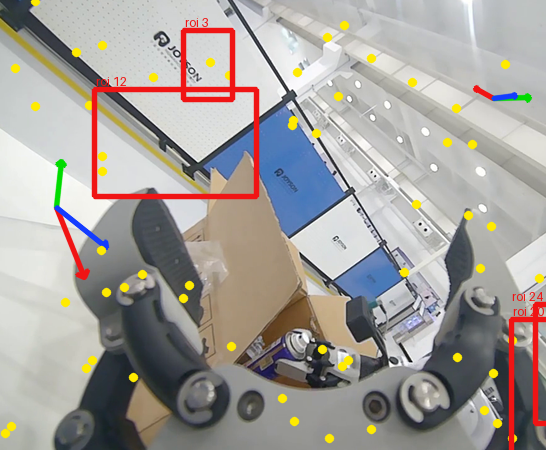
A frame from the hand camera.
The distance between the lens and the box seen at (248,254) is 0.35 m.
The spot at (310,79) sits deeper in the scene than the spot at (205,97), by 5.76 m.
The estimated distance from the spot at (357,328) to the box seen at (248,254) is 0.18 m.
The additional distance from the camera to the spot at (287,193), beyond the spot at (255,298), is 2.96 m.
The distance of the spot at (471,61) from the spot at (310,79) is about 4.14 m.
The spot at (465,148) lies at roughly 6.34 m from the camera.
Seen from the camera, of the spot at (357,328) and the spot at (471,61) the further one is the spot at (471,61).
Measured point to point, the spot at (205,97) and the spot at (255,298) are 2.34 m apart.
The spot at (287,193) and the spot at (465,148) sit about 5.51 m from each other.
